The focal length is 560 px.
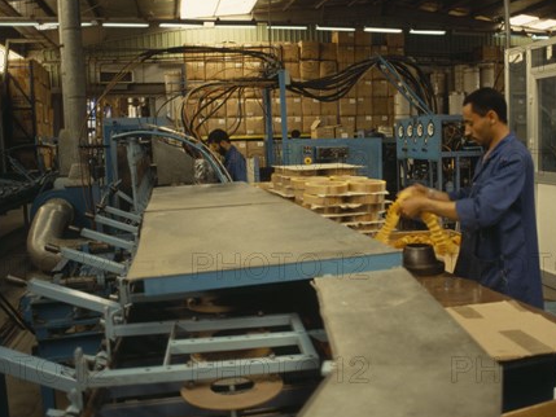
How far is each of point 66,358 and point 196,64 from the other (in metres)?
8.47

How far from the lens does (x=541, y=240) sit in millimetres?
5405

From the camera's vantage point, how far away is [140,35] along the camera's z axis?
14.4 metres

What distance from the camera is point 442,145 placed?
6861mm

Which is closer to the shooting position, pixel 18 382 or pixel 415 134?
pixel 18 382

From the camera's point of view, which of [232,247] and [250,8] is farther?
[250,8]

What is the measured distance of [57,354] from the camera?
363cm

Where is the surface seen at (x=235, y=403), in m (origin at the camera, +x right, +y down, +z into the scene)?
(-0.12, 0.54, 1.56)

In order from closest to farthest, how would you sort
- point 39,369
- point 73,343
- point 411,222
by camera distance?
point 39,369 < point 73,343 < point 411,222

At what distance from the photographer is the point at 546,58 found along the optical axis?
16.8ft

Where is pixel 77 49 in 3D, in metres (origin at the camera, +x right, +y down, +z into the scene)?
(-2.40, -1.91, 6.82)

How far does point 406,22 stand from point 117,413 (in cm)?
1413

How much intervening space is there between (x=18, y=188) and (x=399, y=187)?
17.5 ft

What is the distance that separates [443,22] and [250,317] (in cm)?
1427

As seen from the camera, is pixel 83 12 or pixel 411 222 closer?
pixel 411 222

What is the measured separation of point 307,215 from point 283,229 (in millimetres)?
370

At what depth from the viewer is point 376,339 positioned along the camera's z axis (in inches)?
49.0

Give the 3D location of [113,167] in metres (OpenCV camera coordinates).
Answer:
(-1.55, -0.39, 5.40)

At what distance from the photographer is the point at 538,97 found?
5.30 metres

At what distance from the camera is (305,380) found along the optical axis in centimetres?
200

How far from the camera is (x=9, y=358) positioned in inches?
73.8

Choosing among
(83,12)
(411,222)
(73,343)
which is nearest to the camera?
(73,343)

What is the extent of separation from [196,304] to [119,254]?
2.42 m
